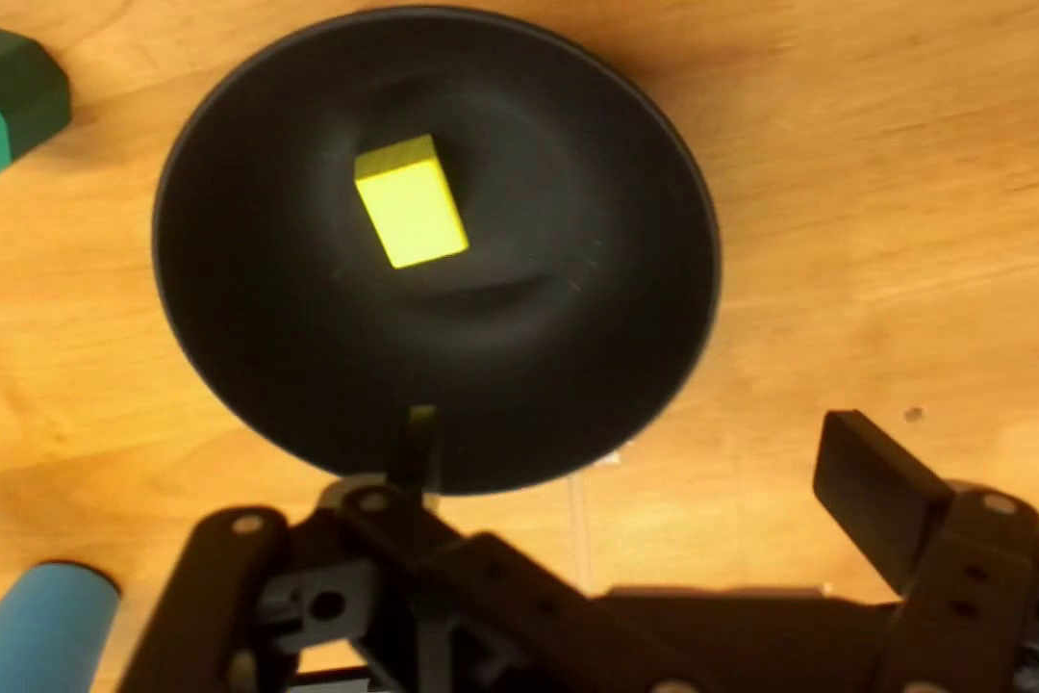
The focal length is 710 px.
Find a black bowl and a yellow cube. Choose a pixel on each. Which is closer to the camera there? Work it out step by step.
Black bowl: pixel (548, 336), depth ~ 29.0 cm
Yellow cube: pixel (414, 206), depth ~ 23.9 cm
Compare the depths: 23.9 < 29.0
Closer: yellow cube
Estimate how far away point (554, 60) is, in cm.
19.0
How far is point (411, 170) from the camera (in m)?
0.230
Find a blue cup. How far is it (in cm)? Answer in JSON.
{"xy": [33, 629], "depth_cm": 37.2}
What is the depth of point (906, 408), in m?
0.325
